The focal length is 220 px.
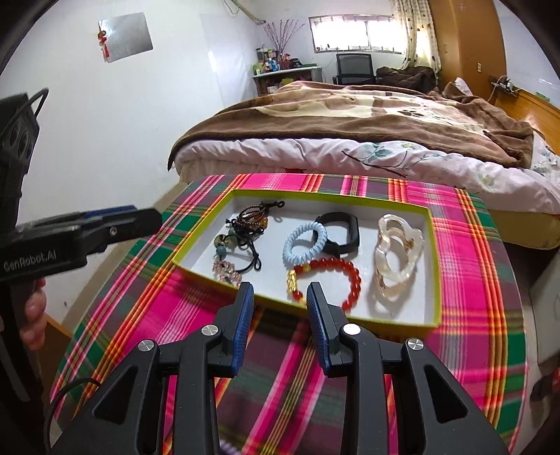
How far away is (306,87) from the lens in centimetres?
143.9

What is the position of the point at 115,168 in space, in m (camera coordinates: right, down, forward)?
(-1.007, -0.410, 1.005)

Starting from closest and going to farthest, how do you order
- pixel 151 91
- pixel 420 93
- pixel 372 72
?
1. pixel 151 91
2. pixel 420 93
3. pixel 372 72

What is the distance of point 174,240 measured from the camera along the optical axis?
1.030 ft

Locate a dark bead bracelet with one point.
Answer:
(253, 213)

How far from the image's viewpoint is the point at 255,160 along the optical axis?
2.221 feet

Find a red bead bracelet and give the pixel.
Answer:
(353, 276)

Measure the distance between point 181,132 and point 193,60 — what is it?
0.697 m

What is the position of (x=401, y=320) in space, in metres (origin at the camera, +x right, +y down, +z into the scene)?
(0.113, 0.078, 0.164)

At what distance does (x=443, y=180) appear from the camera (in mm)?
449

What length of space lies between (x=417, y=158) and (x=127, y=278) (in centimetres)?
70.0

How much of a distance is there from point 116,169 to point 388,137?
4.681 ft

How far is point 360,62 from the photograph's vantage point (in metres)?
1.762

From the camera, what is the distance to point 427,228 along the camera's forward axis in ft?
0.674

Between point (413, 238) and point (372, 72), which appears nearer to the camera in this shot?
point (413, 238)

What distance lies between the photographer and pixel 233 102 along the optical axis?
1.895 m

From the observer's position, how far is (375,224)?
25.2cm

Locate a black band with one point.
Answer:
[341,232]

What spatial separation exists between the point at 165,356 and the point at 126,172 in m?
1.451

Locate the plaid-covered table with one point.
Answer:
(472,245)

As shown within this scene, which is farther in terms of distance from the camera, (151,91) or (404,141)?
(151,91)

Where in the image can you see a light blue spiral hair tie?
(304, 243)
